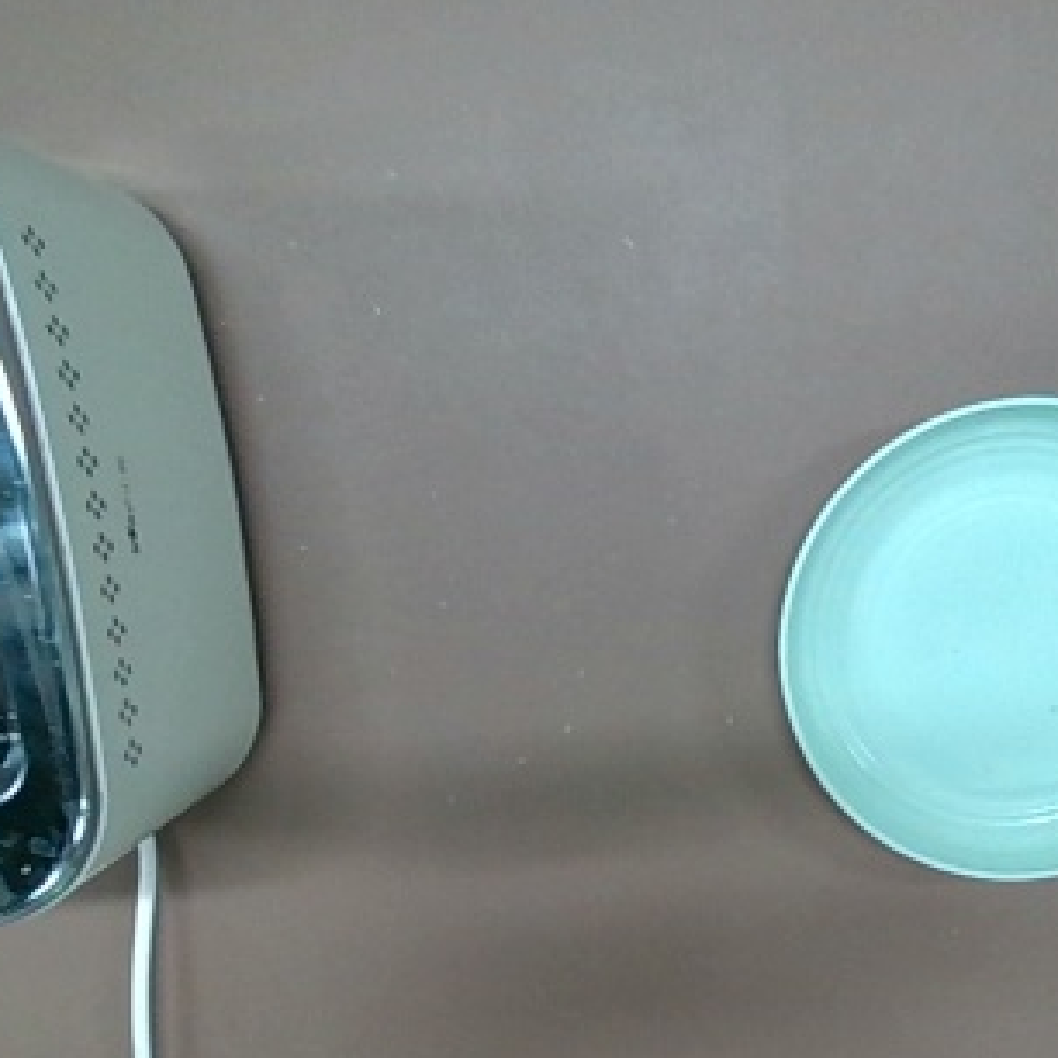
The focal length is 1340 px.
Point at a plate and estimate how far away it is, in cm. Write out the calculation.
Position in the image: (1025, 603)
Opposite edges: (1023, 399), (1023, 876)
Size in pixels = 876 - 399 = 477 px
Real size ≈ 19.9 cm
Distance from the camera = focal length · real size / size in pixels = 1340 · 19.9 / 477 = 55.9 cm
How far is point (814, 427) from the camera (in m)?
0.55
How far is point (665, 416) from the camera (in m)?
0.55
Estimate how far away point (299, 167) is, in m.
0.53
